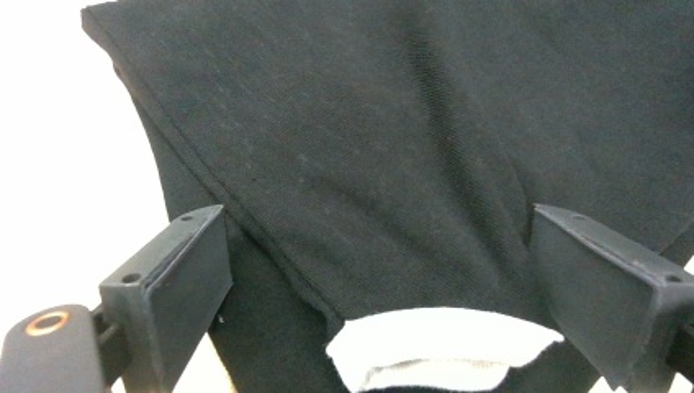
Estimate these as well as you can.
the surface at (552, 85) camera depth (centimetres) ... 16.5
the surface at (509, 63) vs the cloth seen at (369, 123) nearer camera ... cloth seen at (369, 123)
depth at the surface at (66, 90) (centimetres) ... 15.4
the surface at (493, 22) camera distance (centimetres) ... 17.3
